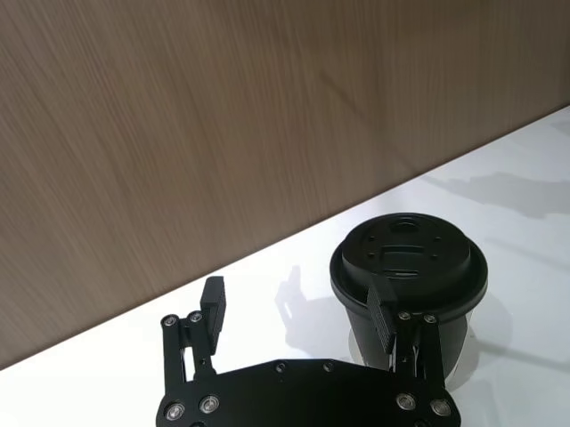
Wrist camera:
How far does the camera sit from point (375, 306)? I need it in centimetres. 16.1
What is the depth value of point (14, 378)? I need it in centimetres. 32.2
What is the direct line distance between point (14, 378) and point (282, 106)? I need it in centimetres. 36.5
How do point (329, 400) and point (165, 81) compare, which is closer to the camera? point (329, 400)
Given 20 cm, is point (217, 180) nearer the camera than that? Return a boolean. False
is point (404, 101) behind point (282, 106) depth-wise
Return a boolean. True
